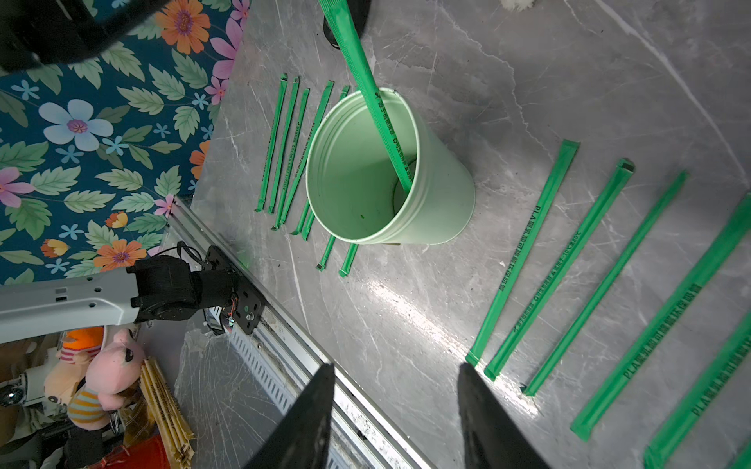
I need to move sideways to line up with the storage container at (x=446, y=194), and the move is 0.05 m to the right.
The range from the camera to the storage container at (x=446, y=194) is 0.22 m.
In the wrist camera frame, the gripper points at the storage container at (x=446, y=194) by going up.
